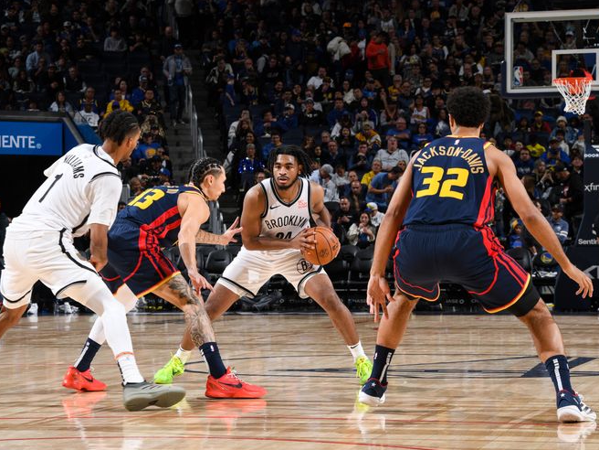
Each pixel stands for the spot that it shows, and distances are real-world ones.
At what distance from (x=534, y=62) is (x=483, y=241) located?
10748mm

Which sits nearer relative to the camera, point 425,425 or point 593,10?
point 425,425

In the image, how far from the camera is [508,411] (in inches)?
228

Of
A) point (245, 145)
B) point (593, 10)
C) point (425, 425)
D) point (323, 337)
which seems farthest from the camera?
point (245, 145)

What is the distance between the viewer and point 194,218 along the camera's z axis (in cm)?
709

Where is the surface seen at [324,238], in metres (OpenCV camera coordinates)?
(0.17, 0.09, 7.19)

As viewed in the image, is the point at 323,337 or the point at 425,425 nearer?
the point at 425,425

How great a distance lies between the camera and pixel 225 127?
69.7 feet

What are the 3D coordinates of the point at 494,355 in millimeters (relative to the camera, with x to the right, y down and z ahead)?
(1721, 1149, 9170)

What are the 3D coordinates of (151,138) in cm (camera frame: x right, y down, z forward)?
(-282, -164, 1967)

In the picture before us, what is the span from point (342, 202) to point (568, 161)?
431 centimetres

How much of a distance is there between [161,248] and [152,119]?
12.8 m

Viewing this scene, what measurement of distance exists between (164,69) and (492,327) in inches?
455

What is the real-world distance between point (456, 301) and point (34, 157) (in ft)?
29.4

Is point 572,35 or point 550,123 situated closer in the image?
point 572,35

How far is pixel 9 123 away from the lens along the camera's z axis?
1932 centimetres

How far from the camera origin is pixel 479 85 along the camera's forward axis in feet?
65.6

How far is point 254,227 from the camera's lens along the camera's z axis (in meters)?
7.31

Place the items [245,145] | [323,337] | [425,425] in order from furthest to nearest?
1. [245,145]
2. [323,337]
3. [425,425]

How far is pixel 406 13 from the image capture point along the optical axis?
23.1m

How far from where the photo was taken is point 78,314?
17.1 metres

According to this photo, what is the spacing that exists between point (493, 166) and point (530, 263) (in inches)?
419

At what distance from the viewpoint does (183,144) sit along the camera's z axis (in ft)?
69.2
